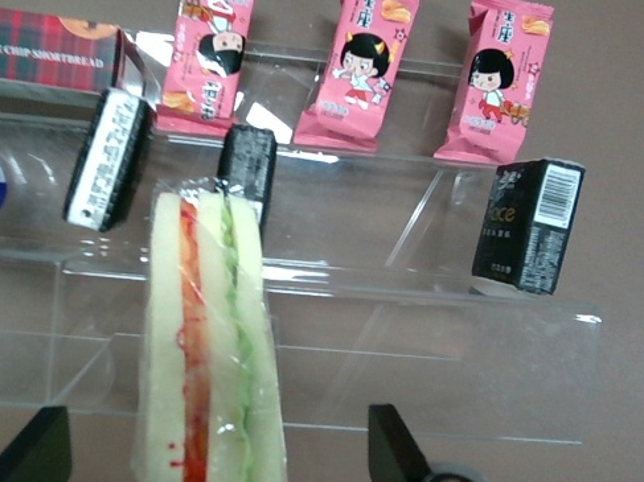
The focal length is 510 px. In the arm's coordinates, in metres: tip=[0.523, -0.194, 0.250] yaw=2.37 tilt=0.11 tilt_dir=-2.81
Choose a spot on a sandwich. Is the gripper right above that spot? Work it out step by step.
Sandwich: pixel (210, 366)
Where the gripper would land: (225, 378)
Error right in the picture ≈ -0.005 m
Error up in the picture ≈ 0.004 m
Picture right, in the arm's axes = (cos(yaw), sin(yaw)) = (cos(2.37), sin(2.37)) = (-0.717, 0.697)
Picture up, in the arm's axes = (-sin(yaw), cos(yaw)) = (-0.697, -0.717)
Move = error right × picture right + error up × picture up = -0.005 × (-0.717, 0.697) + 0.004 × (-0.697, -0.717) = (0.001, -0.006) m
Goal = tip + move = (0.523, -0.194) + (0.001, -0.006) = (0.524, -0.200) m
Length of the move = √(0.001² + (-0.006)²) = 0.006 m
Lined up (within 0.02 m)? 0.006 < 0.02, so yes
